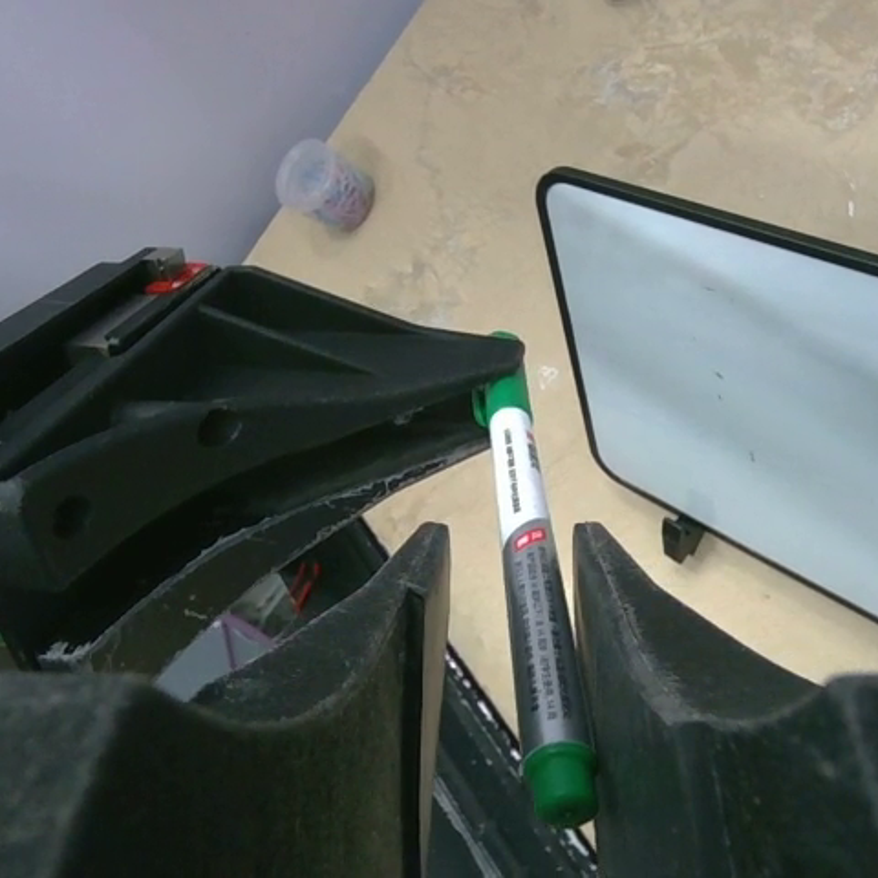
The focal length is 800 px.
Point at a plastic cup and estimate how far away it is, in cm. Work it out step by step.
Position in the image: (324, 180)
Edge pixels: (280, 163), (371, 206)
Size in pixels = √((371 − 280)² + (206 − 163)²) = 101 px
Physical size ≈ 7.8 cm
Distance = focal length × physical size / size in pixels = 800 × 7.8 / 101 = 61.8 cm
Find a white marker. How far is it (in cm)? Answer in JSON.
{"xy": [535, 586], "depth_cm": 13.4}
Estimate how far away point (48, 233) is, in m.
0.645
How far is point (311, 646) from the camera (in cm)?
8.6
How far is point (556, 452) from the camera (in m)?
0.533
